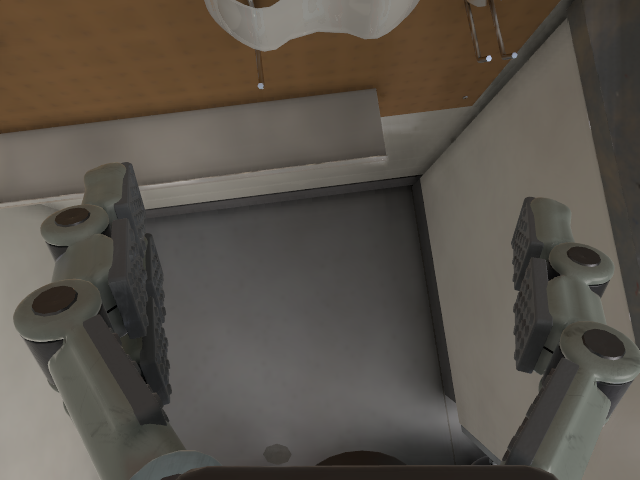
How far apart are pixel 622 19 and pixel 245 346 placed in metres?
1.092

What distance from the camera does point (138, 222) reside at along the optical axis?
0.395 ft

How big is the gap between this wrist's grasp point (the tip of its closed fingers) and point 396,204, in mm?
1195

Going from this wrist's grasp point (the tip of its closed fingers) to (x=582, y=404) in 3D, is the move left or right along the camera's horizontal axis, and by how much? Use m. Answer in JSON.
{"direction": "right", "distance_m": 0.044}

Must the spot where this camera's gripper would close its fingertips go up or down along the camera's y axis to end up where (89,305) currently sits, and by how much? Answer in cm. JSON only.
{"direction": "down", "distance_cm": 1.8}

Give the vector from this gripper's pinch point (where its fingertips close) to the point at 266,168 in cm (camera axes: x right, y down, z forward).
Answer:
(-7.4, -8.7, 43.3)

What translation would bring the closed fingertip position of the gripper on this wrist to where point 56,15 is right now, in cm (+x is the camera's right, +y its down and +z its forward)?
(-22.5, -18.2, 22.9)

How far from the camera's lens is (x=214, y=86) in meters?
0.532

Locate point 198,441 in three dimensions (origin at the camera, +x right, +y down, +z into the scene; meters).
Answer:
(-0.335, 0.556, 1.233)

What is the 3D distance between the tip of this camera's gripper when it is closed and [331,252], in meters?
1.153

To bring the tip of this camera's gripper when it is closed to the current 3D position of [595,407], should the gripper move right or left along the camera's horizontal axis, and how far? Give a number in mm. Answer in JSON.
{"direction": "right", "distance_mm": 48}

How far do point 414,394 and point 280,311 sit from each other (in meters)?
0.442

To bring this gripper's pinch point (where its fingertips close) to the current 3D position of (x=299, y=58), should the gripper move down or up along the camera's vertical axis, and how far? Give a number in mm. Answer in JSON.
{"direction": "up", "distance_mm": 195}

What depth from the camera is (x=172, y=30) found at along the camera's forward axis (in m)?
0.415

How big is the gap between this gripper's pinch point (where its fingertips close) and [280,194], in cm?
109.1

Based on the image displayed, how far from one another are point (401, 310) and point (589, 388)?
4.007 ft

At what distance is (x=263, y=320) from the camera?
1273 millimetres

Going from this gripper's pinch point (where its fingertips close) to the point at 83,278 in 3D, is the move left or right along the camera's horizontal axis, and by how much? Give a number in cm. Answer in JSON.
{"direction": "left", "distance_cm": 5.3}

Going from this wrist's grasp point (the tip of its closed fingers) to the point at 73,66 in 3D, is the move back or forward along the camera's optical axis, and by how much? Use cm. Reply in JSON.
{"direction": "forward", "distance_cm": 30.7}

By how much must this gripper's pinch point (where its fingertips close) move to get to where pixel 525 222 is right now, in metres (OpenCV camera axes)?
(0.056, 0.001, -0.015)
